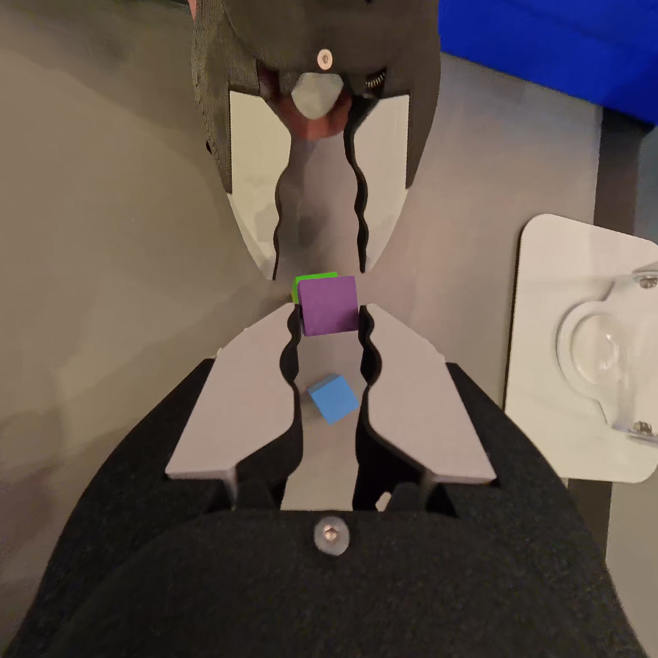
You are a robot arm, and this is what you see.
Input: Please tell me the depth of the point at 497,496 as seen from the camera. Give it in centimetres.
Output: ~5.9 cm
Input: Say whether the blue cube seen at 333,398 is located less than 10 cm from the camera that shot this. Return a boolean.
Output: false
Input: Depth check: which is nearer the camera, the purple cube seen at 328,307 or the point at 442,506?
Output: the point at 442,506
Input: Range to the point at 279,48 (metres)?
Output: ~0.113 m
